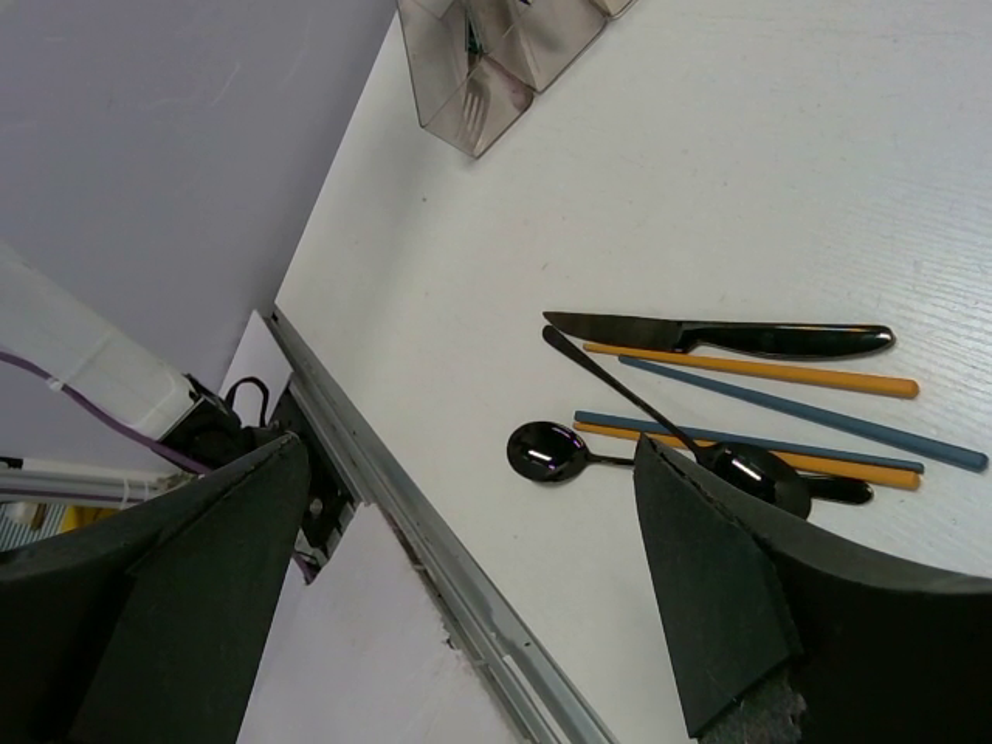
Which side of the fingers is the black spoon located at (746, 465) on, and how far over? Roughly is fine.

right 13 cm

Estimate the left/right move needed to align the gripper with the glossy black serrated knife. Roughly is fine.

right 14 cm

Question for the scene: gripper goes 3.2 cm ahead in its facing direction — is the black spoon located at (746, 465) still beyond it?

yep

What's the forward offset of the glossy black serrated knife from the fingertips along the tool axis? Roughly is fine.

13 cm

